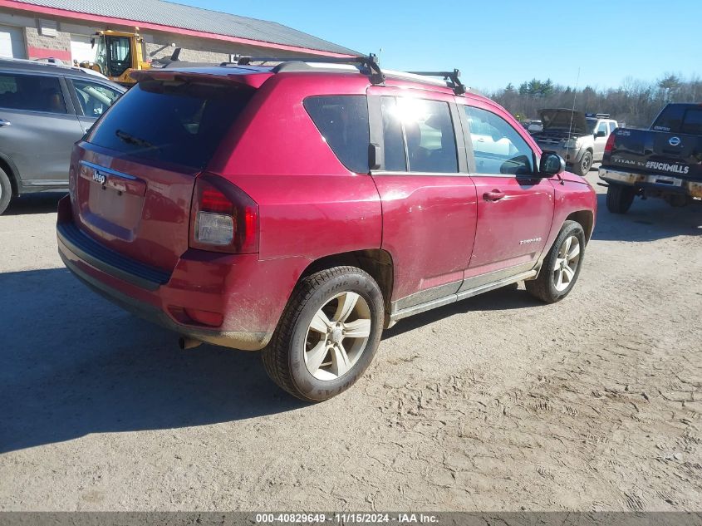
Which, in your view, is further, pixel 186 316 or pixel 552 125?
pixel 552 125

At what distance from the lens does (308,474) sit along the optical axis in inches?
111

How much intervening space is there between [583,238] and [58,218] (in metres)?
4.55

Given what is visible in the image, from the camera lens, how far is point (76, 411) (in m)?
3.18

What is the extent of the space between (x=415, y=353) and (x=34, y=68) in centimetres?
629

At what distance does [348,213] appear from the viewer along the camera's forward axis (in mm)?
3229

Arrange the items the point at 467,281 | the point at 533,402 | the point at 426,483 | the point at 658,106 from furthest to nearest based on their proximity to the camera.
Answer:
1. the point at 658,106
2. the point at 467,281
3. the point at 533,402
4. the point at 426,483

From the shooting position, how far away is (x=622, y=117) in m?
45.2

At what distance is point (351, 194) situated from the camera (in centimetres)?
327

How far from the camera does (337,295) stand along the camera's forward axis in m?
3.29

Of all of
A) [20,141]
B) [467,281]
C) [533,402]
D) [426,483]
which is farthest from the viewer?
[20,141]

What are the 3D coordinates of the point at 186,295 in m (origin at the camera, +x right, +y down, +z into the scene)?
(-0.80, 0.16, 2.87)

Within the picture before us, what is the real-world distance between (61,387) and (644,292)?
213 inches

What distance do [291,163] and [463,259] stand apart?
1645 millimetres

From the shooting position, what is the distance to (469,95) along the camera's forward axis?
4.38 meters

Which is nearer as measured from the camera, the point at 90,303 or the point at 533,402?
the point at 533,402

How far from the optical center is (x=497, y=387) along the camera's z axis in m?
3.81

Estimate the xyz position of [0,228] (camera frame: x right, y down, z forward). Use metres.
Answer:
(-3.99, -0.40, 6.70)

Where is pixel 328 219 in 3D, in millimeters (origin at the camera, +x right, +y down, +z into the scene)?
(-119, -230, 3131)

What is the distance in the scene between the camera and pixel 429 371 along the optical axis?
3.97 m

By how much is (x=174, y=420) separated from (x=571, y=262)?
4.10 meters

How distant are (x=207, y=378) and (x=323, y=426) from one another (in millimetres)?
866

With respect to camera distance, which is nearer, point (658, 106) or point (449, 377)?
point (449, 377)
